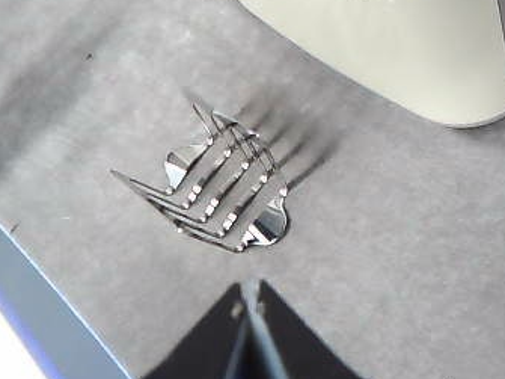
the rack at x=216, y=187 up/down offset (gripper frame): 11 cm down.
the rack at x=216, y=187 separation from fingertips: 35 cm.
